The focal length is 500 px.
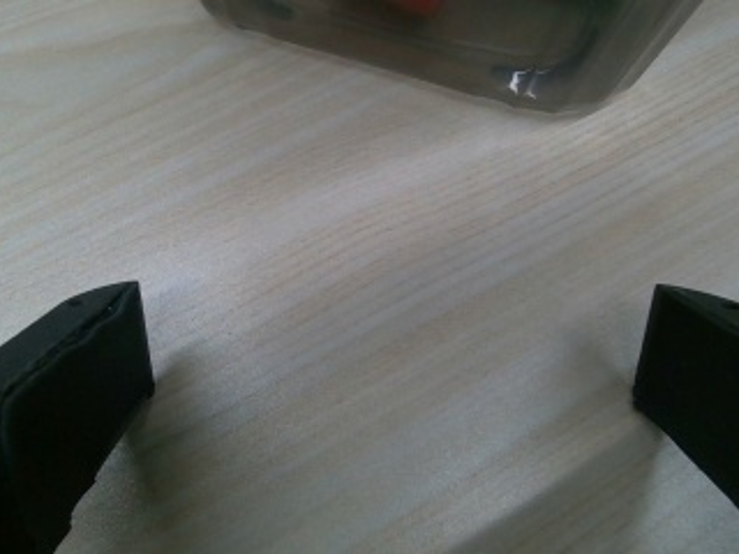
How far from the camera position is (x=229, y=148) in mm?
126

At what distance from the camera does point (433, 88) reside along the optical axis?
137 millimetres

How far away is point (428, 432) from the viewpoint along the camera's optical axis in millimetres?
100

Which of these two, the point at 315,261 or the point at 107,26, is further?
the point at 107,26

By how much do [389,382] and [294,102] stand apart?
78mm

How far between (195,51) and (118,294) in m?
0.091

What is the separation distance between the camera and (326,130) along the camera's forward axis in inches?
5.12

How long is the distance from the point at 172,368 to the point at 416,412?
0.051 metres

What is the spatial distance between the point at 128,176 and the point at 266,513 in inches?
3.37

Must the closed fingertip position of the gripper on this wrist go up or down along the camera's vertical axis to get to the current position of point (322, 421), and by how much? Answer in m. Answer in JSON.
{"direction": "down", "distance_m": 0.021}

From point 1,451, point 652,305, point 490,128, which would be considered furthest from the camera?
point 490,128

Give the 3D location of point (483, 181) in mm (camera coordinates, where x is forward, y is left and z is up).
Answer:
(125, -28, 24)

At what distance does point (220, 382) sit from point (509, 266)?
68mm

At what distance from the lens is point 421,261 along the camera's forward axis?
0.378ft

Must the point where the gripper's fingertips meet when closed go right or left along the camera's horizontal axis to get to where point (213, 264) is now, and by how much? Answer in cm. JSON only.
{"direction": "left", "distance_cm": 4.0}

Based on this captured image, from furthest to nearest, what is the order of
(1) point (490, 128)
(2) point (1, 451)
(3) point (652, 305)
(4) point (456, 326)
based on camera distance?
(1) point (490, 128) → (4) point (456, 326) → (3) point (652, 305) → (2) point (1, 451)

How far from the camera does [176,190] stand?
0.121 metres

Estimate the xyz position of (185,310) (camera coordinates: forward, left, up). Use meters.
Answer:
(0.108, 0.040, -0.007)

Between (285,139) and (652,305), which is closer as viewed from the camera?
(652,305)

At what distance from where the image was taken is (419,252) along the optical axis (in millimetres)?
116

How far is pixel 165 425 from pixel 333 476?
35mm

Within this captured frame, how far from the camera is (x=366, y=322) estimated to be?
4.28 inches

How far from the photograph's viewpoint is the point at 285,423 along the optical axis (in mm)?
99

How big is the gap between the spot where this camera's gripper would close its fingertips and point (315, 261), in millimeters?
20

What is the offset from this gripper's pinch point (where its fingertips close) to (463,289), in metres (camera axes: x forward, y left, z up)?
(-0.001, -0.016, 0.005)

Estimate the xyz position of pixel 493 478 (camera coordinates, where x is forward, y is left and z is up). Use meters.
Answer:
(0.097, -0.024, -0.039)

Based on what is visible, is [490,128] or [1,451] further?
[490,128]
